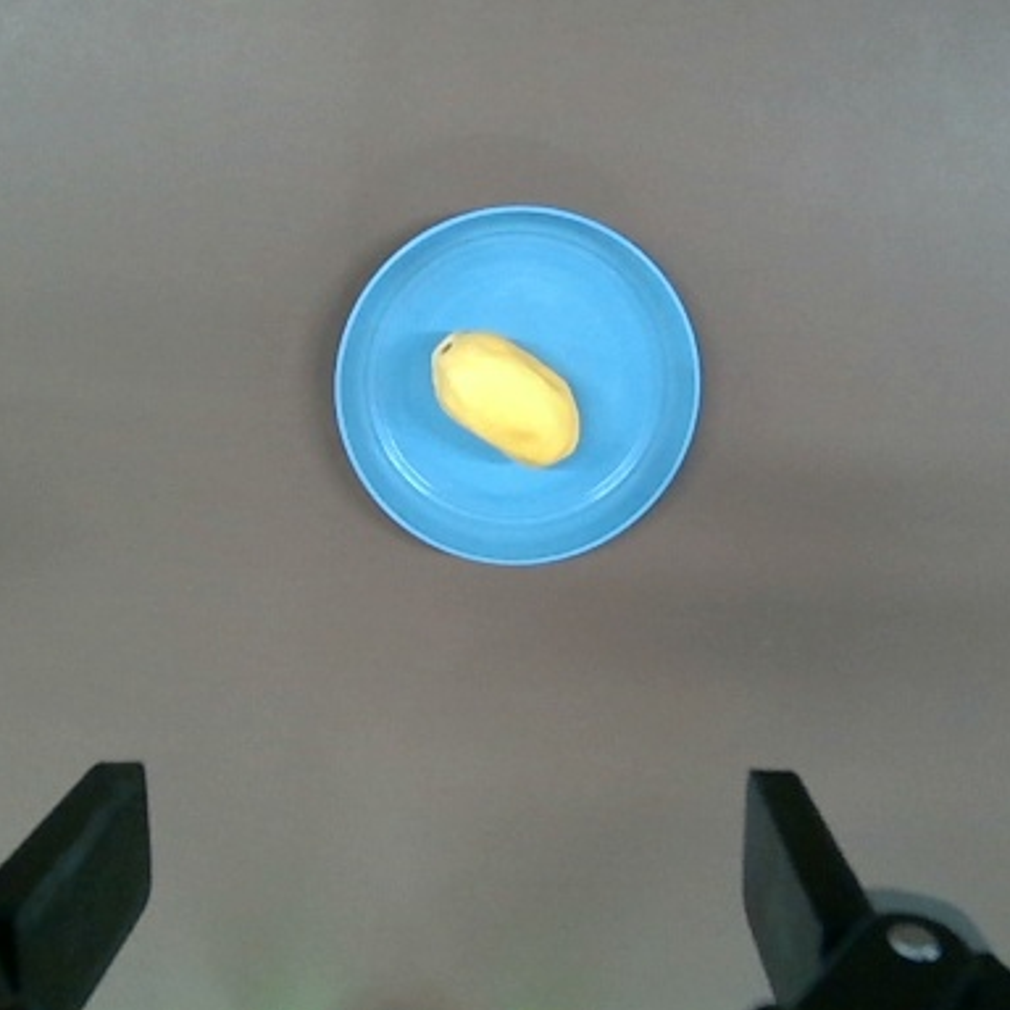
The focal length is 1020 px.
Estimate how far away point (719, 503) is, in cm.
59.9
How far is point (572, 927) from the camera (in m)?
0.655
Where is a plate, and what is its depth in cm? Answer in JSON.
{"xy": [535, 274], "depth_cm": 55.7}
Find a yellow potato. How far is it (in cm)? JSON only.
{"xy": [495, 385], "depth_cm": 51.5}
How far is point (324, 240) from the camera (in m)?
0.554
